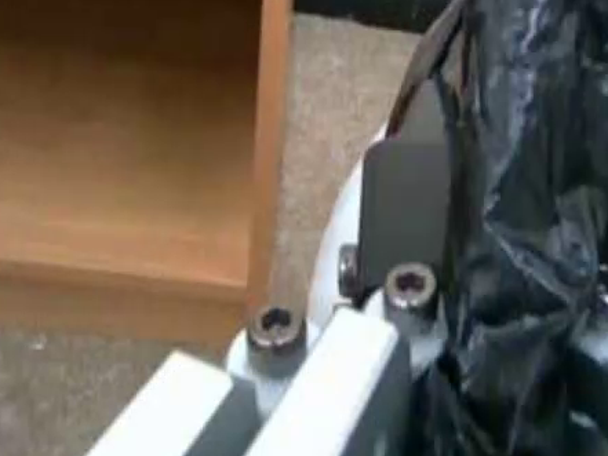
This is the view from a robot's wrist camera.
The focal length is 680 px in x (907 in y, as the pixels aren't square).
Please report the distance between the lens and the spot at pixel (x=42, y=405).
50.7 centimeters.
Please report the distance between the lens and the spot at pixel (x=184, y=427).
8.5 centimeters.
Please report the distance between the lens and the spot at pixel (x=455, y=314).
9.5 centimeters.
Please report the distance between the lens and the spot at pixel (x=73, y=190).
52.1 centimeters.
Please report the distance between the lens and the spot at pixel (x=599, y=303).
9.4 centimeters.
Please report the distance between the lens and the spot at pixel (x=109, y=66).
60.1 centimeters.
